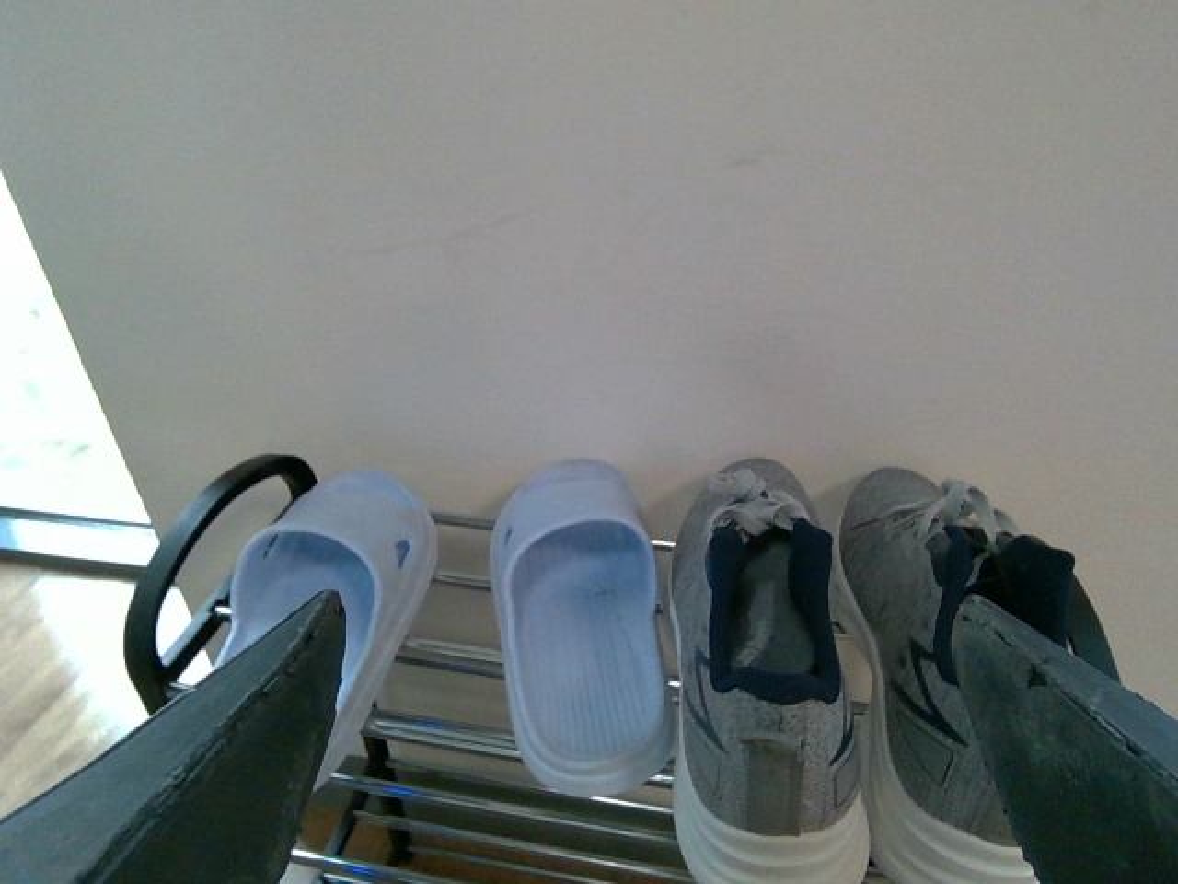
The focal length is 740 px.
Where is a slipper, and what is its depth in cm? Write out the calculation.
Position in the image: (575, 581)
Opposite edges: (501, 639), (655, 619)
Apparent span = sqrt((655 - 501)^2 + (639 - 619)^2) = 155 px
True span: about 8.8 cm
Depth = focal length * true span / apparent span = 740 * 8.8 / 155 = 42.0 cm
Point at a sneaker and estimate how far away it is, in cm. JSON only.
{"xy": [766, 768], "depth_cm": 26.7}
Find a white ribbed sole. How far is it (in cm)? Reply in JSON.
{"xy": [917, 848], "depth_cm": 29.4}
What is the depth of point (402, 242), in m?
0.483
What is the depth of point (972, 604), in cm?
9.6
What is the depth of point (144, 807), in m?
0.061
